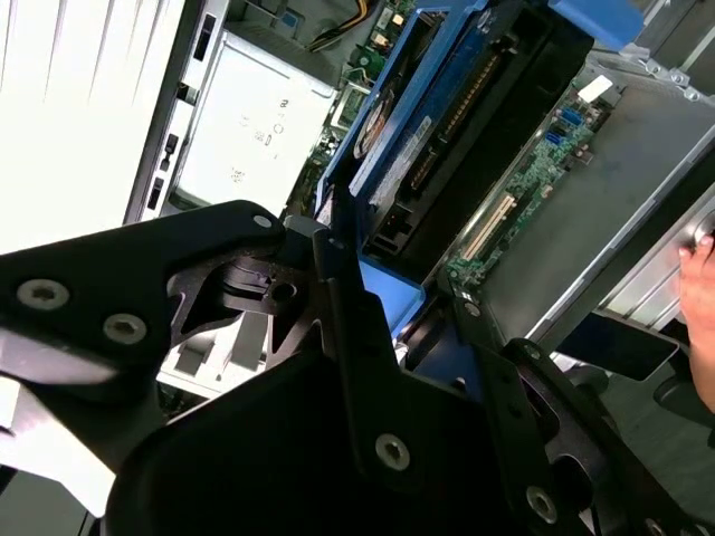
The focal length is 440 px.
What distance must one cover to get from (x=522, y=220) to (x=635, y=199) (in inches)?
5.77

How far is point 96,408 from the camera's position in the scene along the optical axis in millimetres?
63

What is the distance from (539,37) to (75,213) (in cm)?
54.0

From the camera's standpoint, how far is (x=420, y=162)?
125mm

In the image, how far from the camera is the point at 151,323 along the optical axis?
6.8 cm

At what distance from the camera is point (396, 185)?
0.130 metres

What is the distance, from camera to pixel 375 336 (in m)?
0.086

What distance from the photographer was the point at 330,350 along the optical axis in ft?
0.272

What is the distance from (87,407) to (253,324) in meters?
0.437

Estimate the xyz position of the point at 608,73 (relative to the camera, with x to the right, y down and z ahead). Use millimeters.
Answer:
(229, -175, 396)

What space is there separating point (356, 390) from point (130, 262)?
4.5cm

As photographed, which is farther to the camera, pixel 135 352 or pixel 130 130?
pixel 130 130

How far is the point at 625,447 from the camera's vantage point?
0.098 m

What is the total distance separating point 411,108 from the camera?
0.443ft

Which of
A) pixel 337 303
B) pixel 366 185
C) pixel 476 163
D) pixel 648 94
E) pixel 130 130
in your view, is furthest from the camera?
pixel 648 94

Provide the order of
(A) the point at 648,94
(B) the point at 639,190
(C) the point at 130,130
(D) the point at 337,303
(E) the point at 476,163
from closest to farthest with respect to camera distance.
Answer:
(D) the point at 337,303, (E) the point at 476,163, (C) the point at 130,130, (B) the point at 639,190, (A) the point at 648,94

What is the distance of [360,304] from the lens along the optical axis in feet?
0.304

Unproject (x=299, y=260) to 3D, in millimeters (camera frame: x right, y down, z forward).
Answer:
(-14, -1, 109)

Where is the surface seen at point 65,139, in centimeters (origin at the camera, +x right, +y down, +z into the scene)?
(-30.6, -13.4, 46.0)

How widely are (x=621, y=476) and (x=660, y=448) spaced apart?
2.337 m

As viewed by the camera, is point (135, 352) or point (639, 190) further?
point (639, 190)

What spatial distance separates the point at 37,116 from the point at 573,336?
683mm
